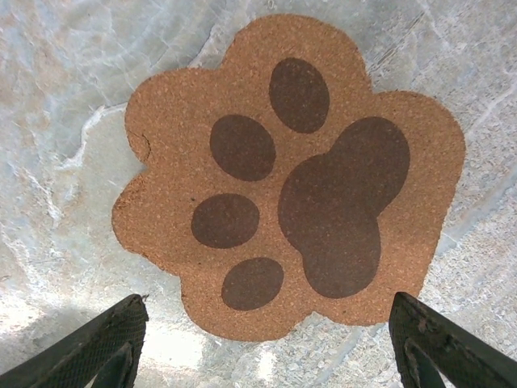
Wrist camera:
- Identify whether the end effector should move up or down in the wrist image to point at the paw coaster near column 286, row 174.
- Up.
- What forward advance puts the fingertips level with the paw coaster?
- 1.3 inches.
